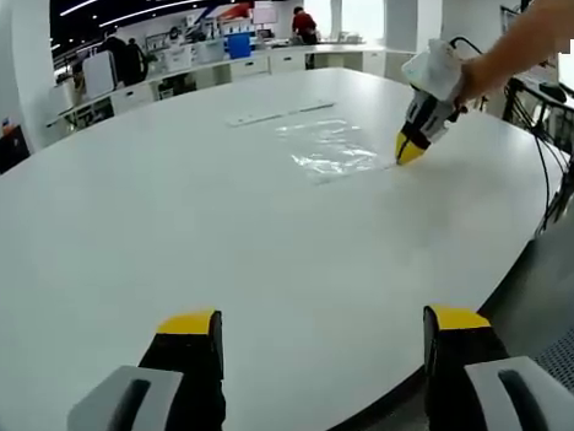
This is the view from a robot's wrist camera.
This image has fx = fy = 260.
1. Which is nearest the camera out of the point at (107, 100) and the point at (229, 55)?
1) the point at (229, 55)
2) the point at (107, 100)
2
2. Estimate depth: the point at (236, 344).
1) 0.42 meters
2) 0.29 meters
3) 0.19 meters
3
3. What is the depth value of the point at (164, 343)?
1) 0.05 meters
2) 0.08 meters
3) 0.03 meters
2
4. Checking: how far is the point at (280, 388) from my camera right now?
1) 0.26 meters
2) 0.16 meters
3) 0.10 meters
2
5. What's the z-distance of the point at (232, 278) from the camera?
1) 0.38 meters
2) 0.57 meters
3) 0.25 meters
3
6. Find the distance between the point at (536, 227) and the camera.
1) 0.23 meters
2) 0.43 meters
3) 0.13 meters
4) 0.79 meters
1
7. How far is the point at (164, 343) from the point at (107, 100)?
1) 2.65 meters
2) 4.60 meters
1
